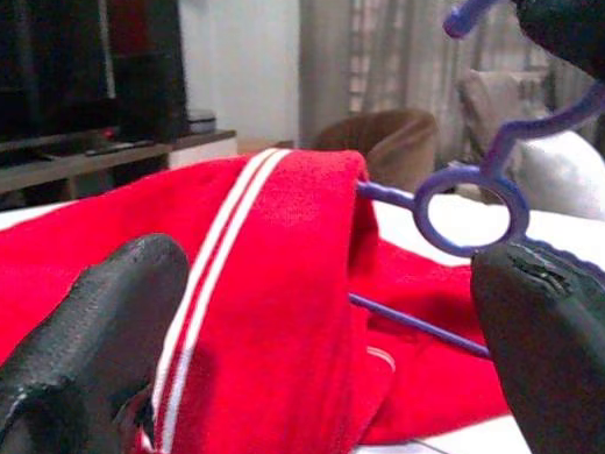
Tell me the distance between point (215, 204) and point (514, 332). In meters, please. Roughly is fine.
0.12 m
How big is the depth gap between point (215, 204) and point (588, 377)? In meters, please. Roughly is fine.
0.11 m
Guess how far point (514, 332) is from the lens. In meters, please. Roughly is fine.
0.09 m
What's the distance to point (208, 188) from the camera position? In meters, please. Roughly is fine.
0.19 m
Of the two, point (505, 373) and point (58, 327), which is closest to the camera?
point (58, 327)
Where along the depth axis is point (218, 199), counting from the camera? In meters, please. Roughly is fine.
0.18 m
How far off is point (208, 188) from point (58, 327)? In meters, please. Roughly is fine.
0.13 m
